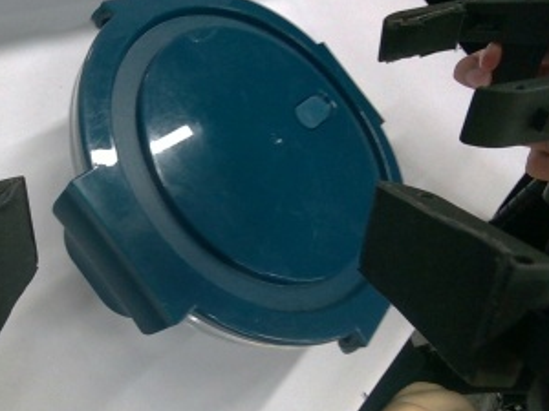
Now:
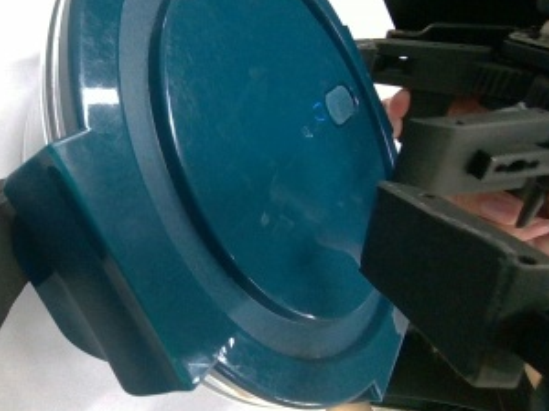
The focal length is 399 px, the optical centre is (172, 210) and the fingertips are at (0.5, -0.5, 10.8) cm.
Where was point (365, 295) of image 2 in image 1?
[345, 263]
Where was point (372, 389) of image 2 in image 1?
[356, 333]
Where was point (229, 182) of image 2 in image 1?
[205, 186]
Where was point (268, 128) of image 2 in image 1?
[240, 145]
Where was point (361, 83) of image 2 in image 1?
[341, 87]
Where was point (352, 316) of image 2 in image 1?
[333, 280]
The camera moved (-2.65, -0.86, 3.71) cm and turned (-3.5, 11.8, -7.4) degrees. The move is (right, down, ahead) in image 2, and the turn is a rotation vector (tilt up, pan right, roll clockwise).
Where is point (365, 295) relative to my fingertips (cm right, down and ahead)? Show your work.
In image 1: (345, 263)
Lens distortion: small
With the camera's turn undone = (345, 263) rotated by (3.5, -11.8, 7.4) degrees = (248, 251)
Parallax in x = 248 - 365 = -117 px
Pixels from centre = 248 - 172 = 76 px
Depth = (focal length * move right - pixels from centre * move ahead) / parallax = (399 * (-2.65) - 76 * 3.71) / (-117) = (-1057.35 - 281.96) / (-117) = -1339.31 / (-117) = 11.4 cm
Right of the camera = (x - centre x) * depth / focal length = (365 - 172) * 11.4 / 399 = 5.5 cm
Down from the camera = (y - centre y) * depth / focal length = (295 - 210) * 11.4 / 399 = 2.4 cm
Offset = (right, down, depth) - fingertips = (5.5, 2.4, 11.4) - (0.5, -0.5, 10.8) = (5.0, 2.9, 0.6) cm
Is that point where the fingertips would close? no
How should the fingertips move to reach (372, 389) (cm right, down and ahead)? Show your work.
In image 1: (356, 333)
Lens distortion: small
With the camera's turn undone = (356, 333) rotated by (3.5, -11.8, 7.4) degrees = (248, 315)
Parallax in x = 248 - 372 = -124 px
Pixels from centre = 248 - 172 = 76 px
Depth = (focal length * move right - pixels from centre * move ahead) / parallax = (399 * (-2.65) - 76 * 3.71) / (-124) = (-1057.35 - 281.96) / (-124) = -1339.31 / (-124) = 10.8 cm
Right of the camera = (x - centre x) * depth / focal length = (372 - 172) * 10.8 / 399 = 5.4 cm
Down from the camera = (y - centre y) * depth / focal length = (389 - 210) * 10.8 / 399 = 4.8 cm
Offset = (right, down, depth) - fingertips = (5.4, 4.8, 10.8) - (0.5, -0.5, 10.8) = (4.9, 5.3, 0.0) cm
Is that point where the fingertips would close? no
